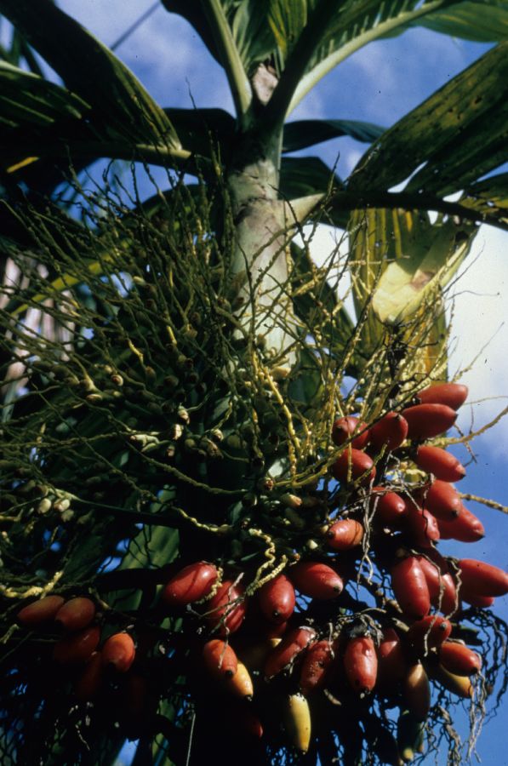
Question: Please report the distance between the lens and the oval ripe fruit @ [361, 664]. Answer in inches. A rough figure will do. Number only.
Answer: 40

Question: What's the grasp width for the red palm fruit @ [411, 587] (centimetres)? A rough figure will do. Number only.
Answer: 3

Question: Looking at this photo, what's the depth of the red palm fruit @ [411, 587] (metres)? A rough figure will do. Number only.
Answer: 1.04

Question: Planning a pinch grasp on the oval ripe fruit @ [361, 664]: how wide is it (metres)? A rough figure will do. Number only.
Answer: 0.03

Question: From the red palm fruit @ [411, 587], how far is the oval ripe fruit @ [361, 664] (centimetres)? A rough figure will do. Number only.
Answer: 8

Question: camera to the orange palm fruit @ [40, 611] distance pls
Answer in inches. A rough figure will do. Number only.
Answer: 41

